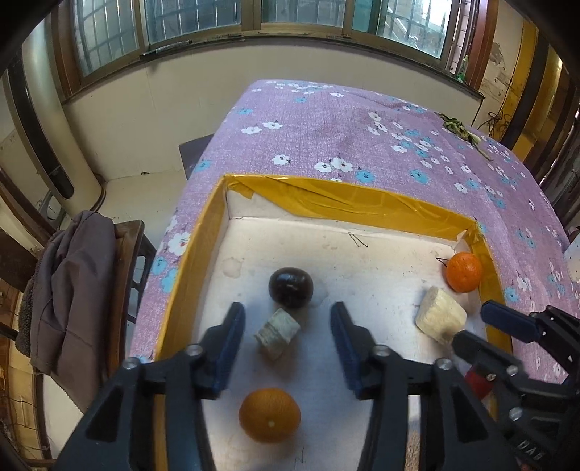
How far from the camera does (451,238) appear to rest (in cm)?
17.1

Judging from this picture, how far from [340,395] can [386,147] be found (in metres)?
0.302

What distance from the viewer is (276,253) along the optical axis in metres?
0.161

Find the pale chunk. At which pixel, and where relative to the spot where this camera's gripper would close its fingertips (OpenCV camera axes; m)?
[277,333], offset (-0.004, 0.010, -0.018)

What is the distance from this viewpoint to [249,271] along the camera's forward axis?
15.2 cm

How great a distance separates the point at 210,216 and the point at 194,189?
91 millimetres

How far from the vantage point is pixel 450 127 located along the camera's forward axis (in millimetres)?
362

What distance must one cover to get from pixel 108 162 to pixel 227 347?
1850mm

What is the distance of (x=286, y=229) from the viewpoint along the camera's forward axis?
0.172 metres

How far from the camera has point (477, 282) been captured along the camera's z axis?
13.3 cm

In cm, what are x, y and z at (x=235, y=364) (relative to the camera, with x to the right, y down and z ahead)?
(-3.0, 6.8, 11.8)

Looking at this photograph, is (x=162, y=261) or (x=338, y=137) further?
(x=338, y=137)

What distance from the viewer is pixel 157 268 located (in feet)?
0.510

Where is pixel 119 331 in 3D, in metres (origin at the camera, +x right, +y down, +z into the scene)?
(-0.361, 0.177, 0.360)

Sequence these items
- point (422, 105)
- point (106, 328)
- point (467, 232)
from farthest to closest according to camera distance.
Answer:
1. point (422, 105)
2. point (106, 328)
3. point (467, 232)

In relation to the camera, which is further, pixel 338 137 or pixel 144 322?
pixel 338 137

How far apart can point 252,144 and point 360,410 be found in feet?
0.913

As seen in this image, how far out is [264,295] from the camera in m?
0.144
